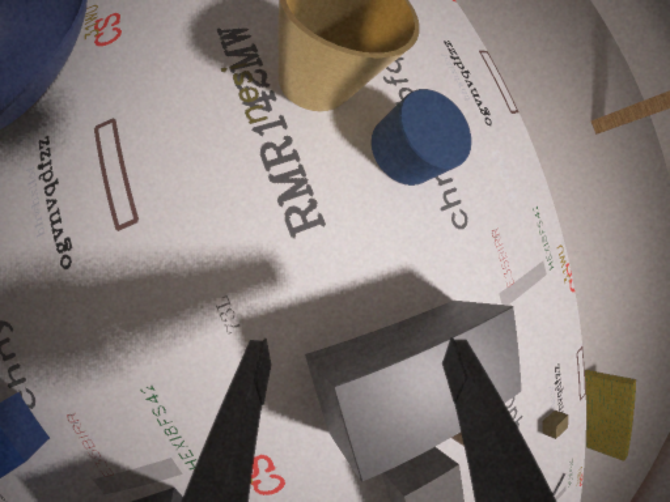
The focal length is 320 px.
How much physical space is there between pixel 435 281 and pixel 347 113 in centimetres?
13.1

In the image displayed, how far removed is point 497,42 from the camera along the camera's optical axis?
4.173 feet

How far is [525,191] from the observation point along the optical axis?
251 mm

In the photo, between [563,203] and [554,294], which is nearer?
[554,294]

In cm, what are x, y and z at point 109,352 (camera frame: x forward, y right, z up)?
(14.8, -13.3, -6.0)

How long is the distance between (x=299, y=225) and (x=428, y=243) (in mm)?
91

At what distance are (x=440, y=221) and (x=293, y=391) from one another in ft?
0.50

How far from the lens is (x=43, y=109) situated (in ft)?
0.45

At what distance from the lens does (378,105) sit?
21.1cm

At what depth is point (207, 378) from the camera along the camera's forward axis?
0.543 feet

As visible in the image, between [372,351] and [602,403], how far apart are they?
6.360ft

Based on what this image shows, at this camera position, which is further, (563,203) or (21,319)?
(563,203)

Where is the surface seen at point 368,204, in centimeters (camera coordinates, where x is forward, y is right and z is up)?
(20.2, 2.1, 3.0)

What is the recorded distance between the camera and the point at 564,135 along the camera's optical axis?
1370 mm

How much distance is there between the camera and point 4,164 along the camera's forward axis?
0.13 meters

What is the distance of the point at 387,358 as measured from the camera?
14.4 centimetres
